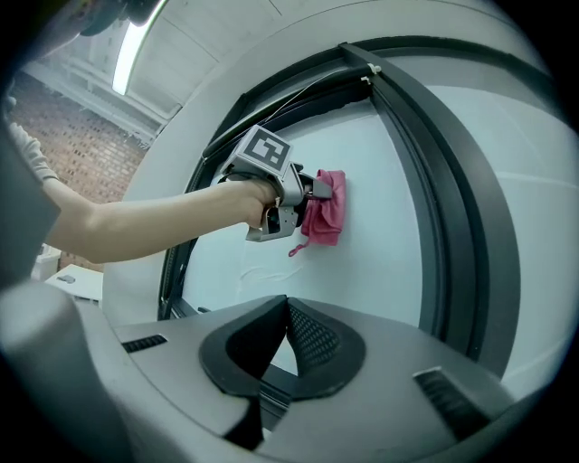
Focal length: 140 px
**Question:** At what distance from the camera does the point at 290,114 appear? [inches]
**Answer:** about 16.0 inches

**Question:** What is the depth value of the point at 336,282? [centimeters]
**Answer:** about 22.7 centimeters

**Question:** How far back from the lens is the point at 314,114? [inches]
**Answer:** about 15.9 inches

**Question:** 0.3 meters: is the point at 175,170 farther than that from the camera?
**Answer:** yep

